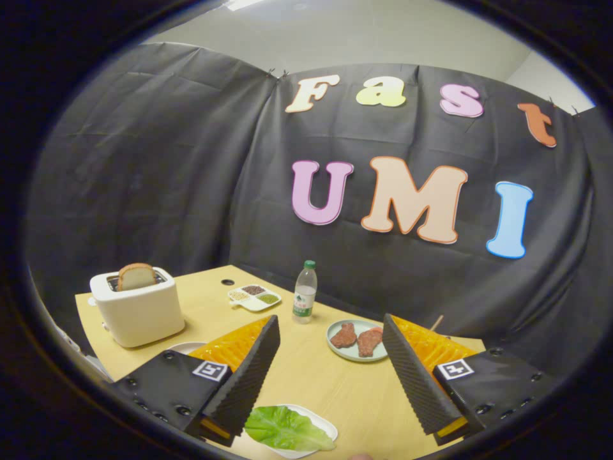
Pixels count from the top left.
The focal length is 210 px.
Is the spot at pixel <249, 235> nearer to the camera than the pale green plate at <344, 352>, or the other way round? Format: JSON

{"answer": "pale green plate at <344, 352>"}

how far away is the green cap at <310, 265> from the camera in this shot
Give it in centimetres. Format: JSON

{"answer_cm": 59.4}

For this image, determine the depth of the white plate at <183, 347>. Give it in centimetres. Format: JSON

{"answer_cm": 34.7}

the depth at the spot at pixel <375, 210> in centimetres? Format: JSON

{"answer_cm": 75.3}

i need the depth for the wooden table at <306, 377>
Give it in centimetres. Format: JSON

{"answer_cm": 36.7}

i need the depth for the spot at pixel <222, 246>
Give it in centimetres. Format: JSON

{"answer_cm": 111.3}

What's the distance to the spot at pixel <233, 280> from the camera position in centimetres? Format: JSON

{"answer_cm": 85.8}

